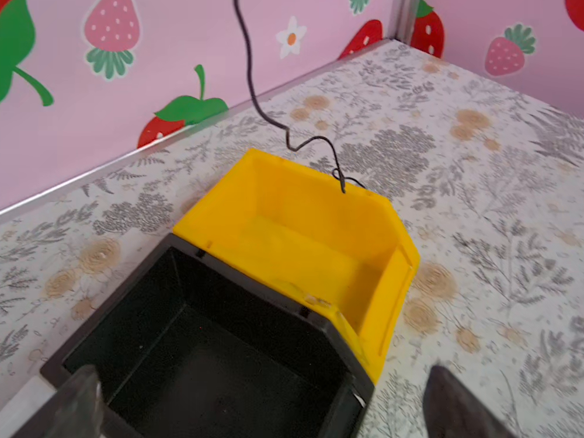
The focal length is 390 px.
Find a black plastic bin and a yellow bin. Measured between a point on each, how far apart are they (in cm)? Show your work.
Black plastic bin: pixel (236, 384), depth: about 30.4 cm
Yellow bin: pixel (322, 243), depth: about 40.1 cm
Offset across the image: about 11.6 cm
Depth offset = 40.1 - 30.4 = 9.7 cm
Total distance = sqrt(offset across the image^2 + depth offset^2) = sqrt(11.6^2 + 9.7^2) = 15.1 cm
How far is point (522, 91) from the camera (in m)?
0.66
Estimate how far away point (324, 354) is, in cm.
26.8
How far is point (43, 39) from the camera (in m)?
0.42
